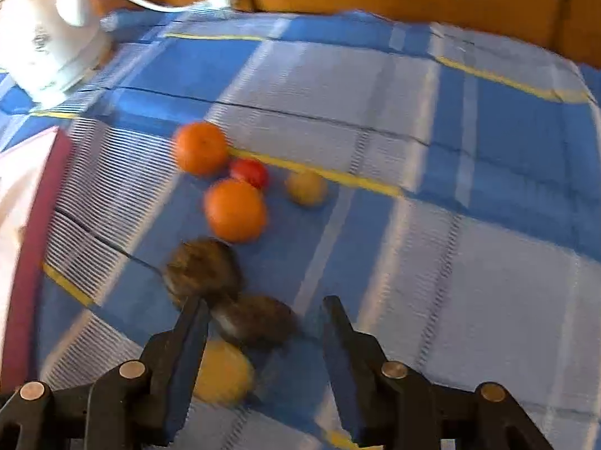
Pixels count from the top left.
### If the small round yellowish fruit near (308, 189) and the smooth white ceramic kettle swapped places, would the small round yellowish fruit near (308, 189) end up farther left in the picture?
Yes.

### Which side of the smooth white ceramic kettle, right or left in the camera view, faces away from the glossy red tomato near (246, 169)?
Left.

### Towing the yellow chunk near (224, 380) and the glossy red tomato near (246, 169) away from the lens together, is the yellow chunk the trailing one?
Yes.

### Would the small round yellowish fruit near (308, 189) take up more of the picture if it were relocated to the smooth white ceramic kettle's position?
No.

